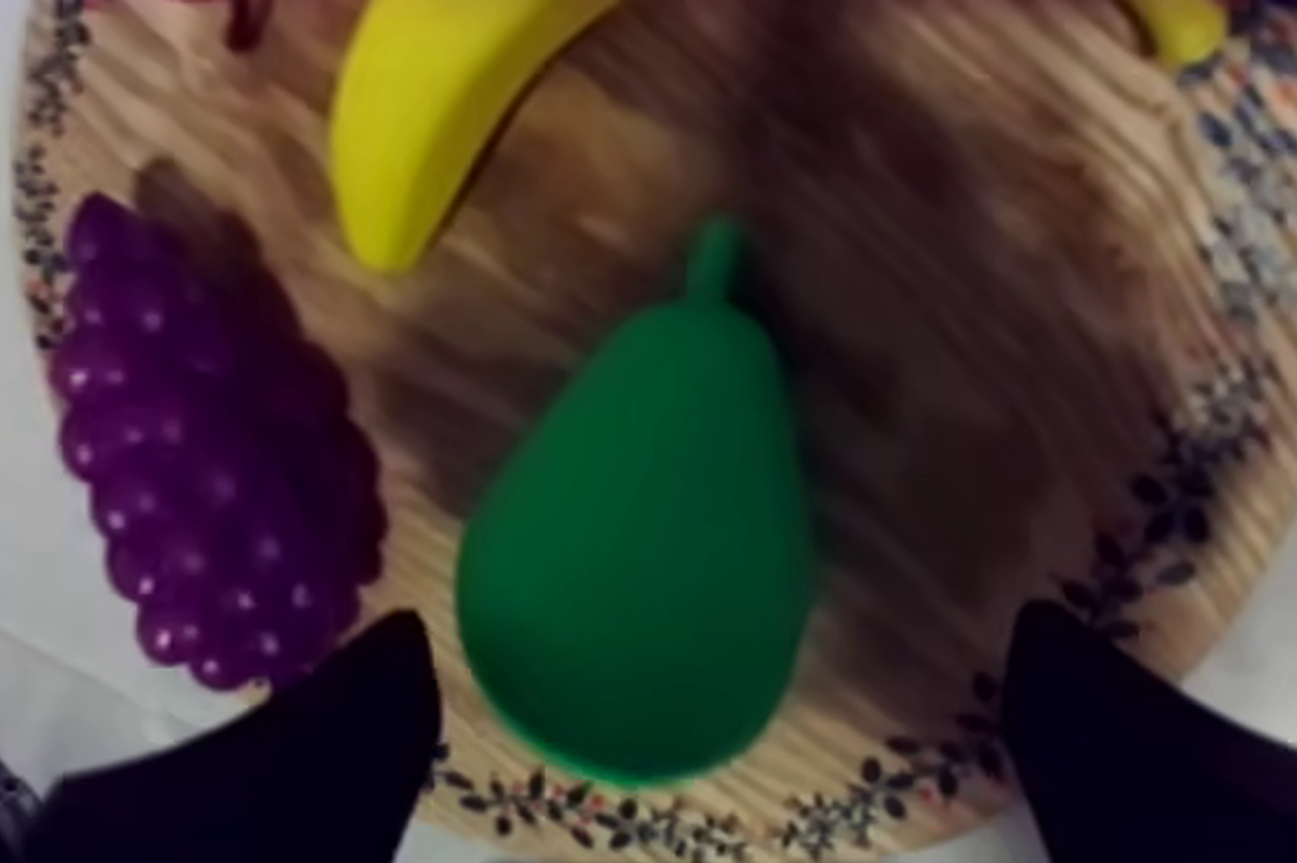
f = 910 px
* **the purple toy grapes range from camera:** 0.152m.
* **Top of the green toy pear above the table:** 0.058m.
